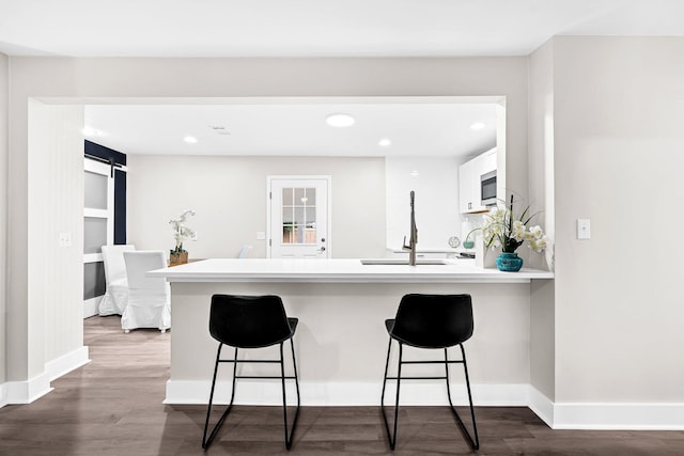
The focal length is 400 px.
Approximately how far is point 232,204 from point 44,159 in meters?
3.34

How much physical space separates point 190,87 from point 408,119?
2.27m

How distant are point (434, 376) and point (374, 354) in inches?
16.4

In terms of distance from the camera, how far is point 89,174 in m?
5.14

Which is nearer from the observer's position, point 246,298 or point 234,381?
point 246,298

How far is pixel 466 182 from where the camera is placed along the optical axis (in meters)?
5.70

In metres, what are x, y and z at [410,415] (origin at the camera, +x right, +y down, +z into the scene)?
(0.42, 1.15, 2.46)

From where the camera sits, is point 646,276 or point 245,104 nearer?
point 646,276

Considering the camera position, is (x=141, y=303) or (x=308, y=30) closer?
(x=308, y=30)

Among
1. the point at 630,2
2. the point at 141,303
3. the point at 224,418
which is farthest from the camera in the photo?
the point at 141,303

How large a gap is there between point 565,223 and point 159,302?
13.0ft

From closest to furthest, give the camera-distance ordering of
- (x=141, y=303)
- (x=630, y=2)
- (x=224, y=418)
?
(x=630, y=2), (x=224, y=418), (x=141, y=303)

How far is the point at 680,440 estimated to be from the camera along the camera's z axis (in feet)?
7.18

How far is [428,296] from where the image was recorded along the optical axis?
79.7 inches

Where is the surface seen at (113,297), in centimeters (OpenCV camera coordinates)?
(-287, 87, 504)

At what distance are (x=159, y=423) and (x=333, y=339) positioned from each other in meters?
1.13

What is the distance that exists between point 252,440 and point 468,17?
2.55 metres

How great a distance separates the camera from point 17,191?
104 inches

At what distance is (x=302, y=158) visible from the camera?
6.08 metres

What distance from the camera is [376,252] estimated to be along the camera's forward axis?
20.1 ft

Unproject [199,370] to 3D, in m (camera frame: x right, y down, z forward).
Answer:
(-0.93, 0.92, 2.60)

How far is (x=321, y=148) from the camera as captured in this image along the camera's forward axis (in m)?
5.57

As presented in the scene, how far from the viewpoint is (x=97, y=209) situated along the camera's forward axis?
5316 mm
